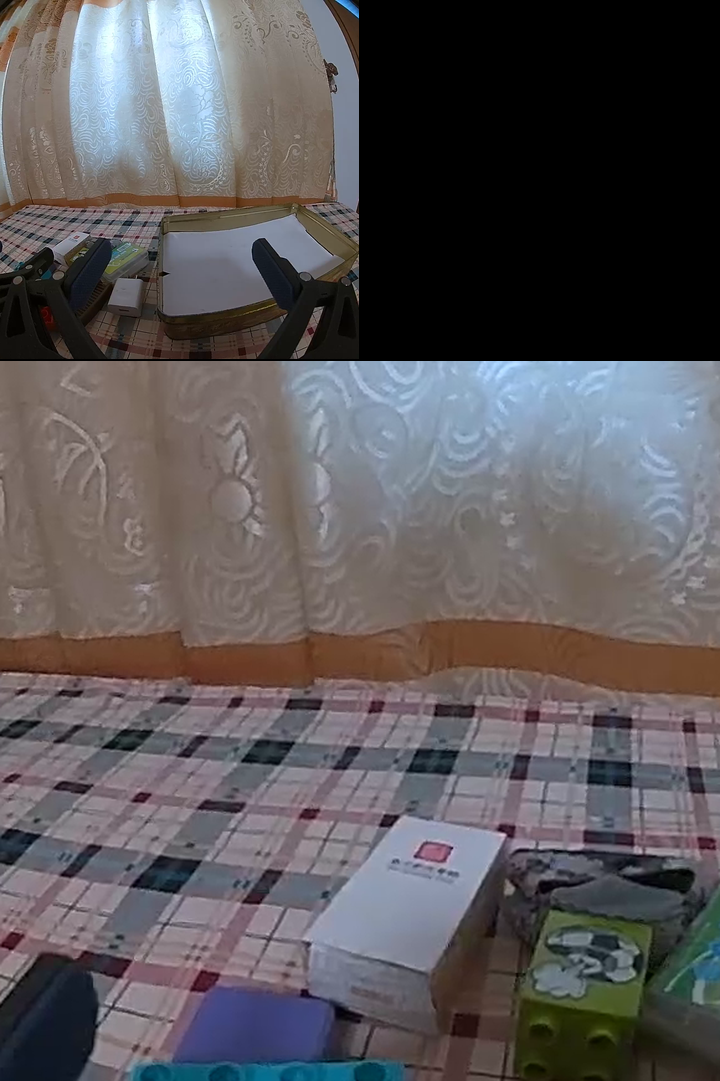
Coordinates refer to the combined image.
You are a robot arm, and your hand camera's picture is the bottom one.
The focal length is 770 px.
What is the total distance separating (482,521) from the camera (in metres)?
0.35

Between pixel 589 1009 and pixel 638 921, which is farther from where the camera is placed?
pixel 638 921

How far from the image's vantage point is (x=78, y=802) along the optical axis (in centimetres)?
34.5

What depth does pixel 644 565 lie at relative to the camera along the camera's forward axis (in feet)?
1.11

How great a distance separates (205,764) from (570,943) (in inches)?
8.89

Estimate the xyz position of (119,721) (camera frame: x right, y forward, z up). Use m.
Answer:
(-0.139, 0.423, 0.000)

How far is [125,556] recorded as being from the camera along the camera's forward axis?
0.44 meters

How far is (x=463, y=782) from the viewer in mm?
339

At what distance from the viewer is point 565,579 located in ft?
1.17

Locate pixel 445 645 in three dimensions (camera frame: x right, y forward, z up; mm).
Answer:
(45, 403, 41)

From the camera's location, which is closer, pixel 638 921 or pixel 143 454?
pixel 638 921

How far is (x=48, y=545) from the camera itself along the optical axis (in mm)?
452

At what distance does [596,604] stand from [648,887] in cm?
18.7

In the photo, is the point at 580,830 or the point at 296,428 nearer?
the point at 580,830

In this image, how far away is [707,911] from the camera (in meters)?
0.21

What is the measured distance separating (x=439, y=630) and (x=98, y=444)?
22.8cm

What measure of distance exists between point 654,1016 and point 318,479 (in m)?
0.29
